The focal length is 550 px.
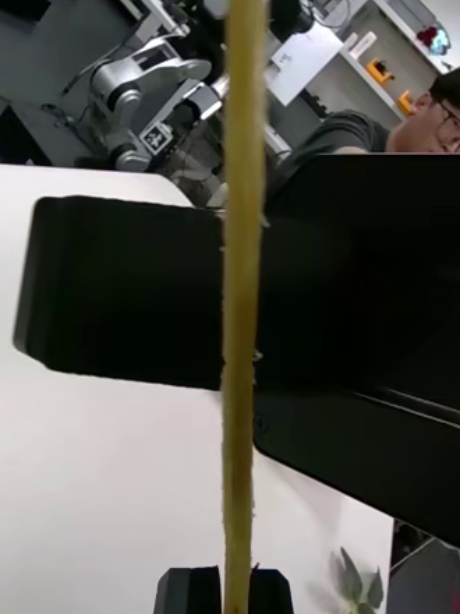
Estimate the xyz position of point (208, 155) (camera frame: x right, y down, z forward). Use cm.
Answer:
(-15.4, -107.4, 388.8)

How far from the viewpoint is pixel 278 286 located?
3.80 inches

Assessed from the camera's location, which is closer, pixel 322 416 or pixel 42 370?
pixel 322 416

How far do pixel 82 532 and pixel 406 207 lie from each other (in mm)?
400

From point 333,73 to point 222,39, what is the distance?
3.906 m

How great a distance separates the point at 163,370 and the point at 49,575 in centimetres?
35.4

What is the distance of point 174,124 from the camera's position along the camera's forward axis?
2.023 metres

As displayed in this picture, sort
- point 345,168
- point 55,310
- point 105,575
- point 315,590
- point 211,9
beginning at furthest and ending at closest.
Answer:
point 211,9, point 315,590, point 105,575, point 345,168, point 55,310

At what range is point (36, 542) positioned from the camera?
0.382m

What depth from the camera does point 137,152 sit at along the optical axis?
2291 millimetres

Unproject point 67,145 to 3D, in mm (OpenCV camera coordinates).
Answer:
(-691, -686, 2322)

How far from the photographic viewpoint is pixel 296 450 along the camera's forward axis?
0.365 ft

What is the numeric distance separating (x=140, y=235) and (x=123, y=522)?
1.375 ft

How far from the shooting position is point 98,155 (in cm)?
243.6

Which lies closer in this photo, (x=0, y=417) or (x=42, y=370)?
(x=0, y=417)

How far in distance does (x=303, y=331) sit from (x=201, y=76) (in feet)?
7.363

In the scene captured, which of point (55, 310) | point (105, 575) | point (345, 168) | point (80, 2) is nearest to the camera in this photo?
point (55, 310)

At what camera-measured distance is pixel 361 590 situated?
636mm

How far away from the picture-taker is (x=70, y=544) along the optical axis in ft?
1.313

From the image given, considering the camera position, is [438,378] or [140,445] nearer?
[438,378]

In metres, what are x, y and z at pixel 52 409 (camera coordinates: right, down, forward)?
(-0.156, 0.090, 0.477)

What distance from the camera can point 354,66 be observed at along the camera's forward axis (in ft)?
17.891

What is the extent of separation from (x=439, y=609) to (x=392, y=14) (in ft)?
16.939
